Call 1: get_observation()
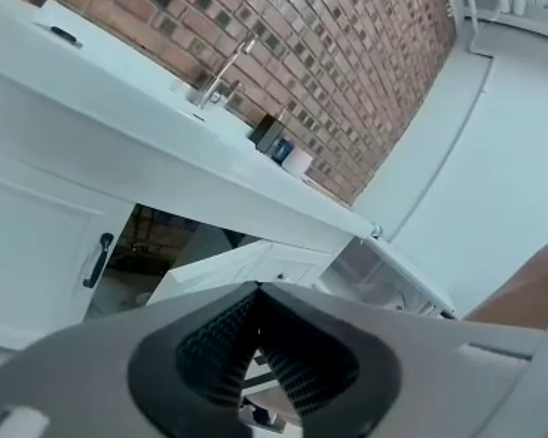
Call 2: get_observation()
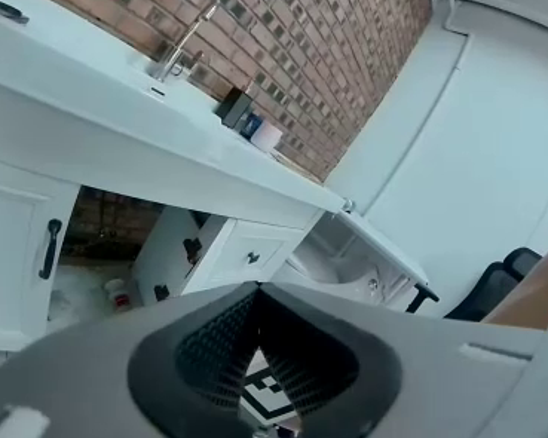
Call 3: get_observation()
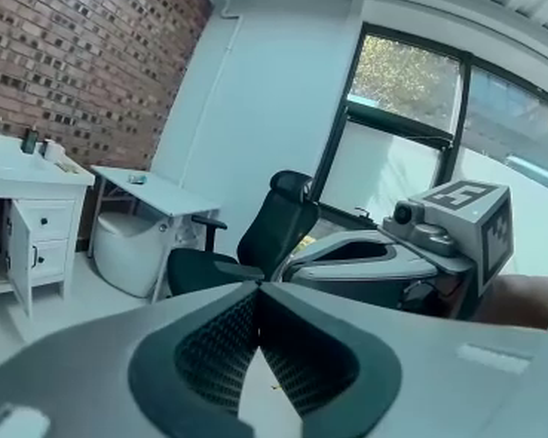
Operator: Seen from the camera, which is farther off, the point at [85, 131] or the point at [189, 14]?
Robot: the point at [189, 14]
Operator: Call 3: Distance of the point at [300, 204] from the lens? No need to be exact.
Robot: 124 cm
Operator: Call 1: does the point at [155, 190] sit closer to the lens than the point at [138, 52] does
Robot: yep
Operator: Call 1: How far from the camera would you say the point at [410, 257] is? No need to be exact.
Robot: 133 cm
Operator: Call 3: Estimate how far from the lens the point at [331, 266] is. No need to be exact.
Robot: 14 cm
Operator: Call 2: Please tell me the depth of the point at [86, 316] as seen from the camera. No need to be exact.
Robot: 46 cm
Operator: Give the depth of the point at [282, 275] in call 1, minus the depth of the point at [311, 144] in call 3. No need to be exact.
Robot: -90 cm
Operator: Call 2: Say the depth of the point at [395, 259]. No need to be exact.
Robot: 81 cm
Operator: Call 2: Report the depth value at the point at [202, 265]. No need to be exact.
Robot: 49 cm
